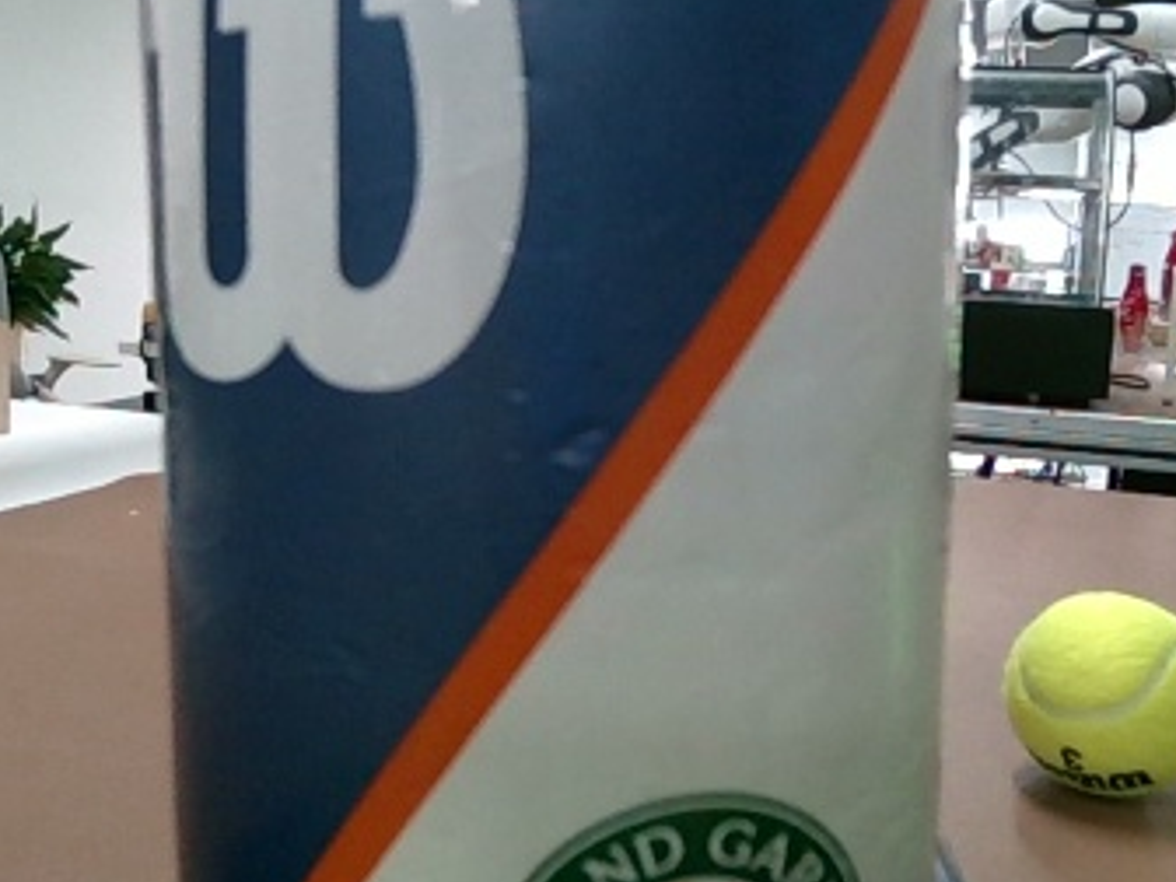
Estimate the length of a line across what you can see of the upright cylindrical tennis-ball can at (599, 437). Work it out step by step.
True span ≈ 6.0 cm
Edges: (166, 437), (946, 437)
Span in pixels = 946 - 166 = 780 px
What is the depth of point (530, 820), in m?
0.093
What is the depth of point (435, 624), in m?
0.092
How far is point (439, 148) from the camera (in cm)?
8.7
